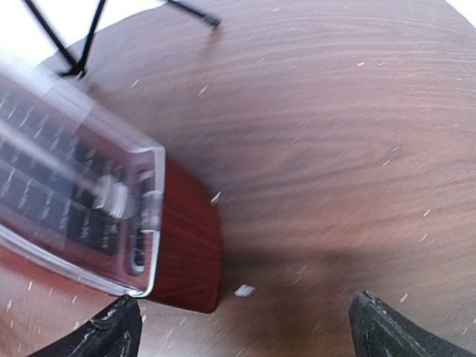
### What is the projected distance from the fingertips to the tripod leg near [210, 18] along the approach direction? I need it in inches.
11.6 inches

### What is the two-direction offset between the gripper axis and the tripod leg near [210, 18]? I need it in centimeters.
4.3 centimeters left, 16.7 centimeters up

